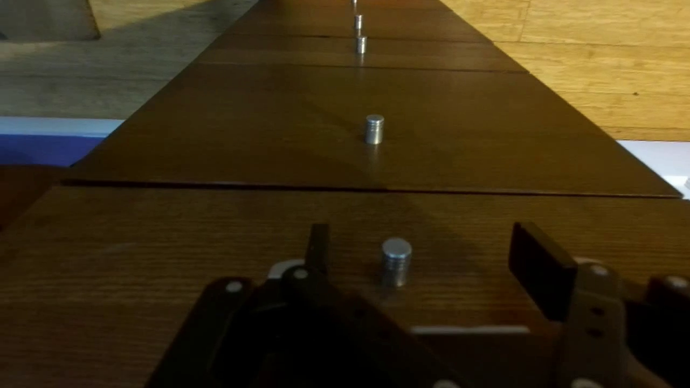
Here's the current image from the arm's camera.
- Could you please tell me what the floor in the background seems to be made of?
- The floor seems to be made of light wooden planks.
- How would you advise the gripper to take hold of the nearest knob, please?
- Grip it gently from both sides.
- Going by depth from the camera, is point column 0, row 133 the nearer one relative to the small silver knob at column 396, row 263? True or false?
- false
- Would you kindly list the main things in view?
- A black gripper, brown panels with small silver knobs, and a light-coloured floor are in view.
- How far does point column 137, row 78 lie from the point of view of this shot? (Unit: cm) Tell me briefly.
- Depth: 114.5 centimeters.
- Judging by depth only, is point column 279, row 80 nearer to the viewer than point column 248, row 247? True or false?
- false
